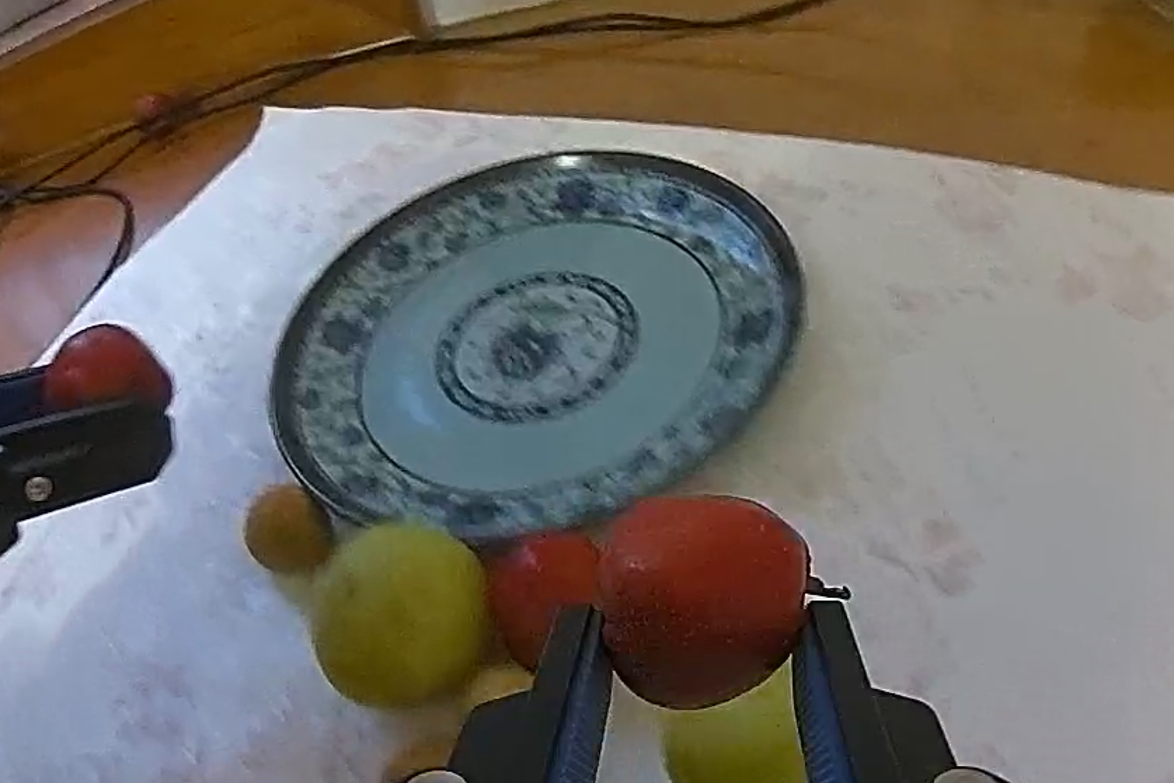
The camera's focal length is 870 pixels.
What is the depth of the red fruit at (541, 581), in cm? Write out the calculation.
Physical size ~ 3.0 cm
Endpoints: (496, 627), (585, 538)
Size in the image = sqrt((585 - 496)**2 + (627 - 538)**2) = 126 px
Depth = focal length * physical size / size in the image = 870 * 3.0 / 126 = 20.7 cm
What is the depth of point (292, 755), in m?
0.194
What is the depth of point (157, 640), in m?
0.218
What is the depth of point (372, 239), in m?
0.307
